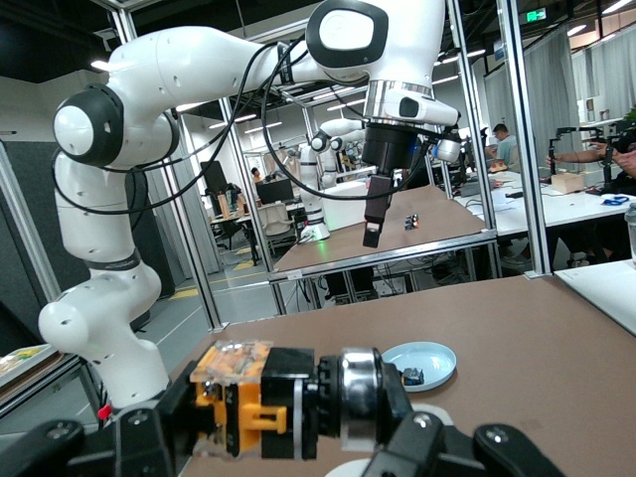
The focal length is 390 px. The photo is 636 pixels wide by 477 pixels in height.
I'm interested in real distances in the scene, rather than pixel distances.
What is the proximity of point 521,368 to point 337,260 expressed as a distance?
1.26m

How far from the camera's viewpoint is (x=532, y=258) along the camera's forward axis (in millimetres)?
1295

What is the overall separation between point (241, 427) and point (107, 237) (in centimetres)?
64.9

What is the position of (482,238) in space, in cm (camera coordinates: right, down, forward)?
(78.6, -1.0, 185.9)

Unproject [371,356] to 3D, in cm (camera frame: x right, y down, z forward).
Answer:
(1.9, 4.3, 14.1)

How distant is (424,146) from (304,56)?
0.22 meters

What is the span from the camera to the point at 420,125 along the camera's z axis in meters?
0.53

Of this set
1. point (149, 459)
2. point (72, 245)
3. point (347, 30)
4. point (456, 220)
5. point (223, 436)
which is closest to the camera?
point (149, 459)

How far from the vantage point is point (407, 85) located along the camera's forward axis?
517 mm

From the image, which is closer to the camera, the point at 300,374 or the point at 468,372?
the point at 300,374

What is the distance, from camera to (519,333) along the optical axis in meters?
0.93

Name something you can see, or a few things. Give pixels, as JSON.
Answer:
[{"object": "green ceiling sign", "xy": [537, 15]}]

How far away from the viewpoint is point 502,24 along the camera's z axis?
1131mm

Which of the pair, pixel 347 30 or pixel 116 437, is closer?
pixel 116 437

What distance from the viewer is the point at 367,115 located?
1.796 ft

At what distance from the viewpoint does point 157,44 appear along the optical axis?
0.55 metres

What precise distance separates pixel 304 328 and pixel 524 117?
0.95m

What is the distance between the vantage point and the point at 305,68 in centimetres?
57.1
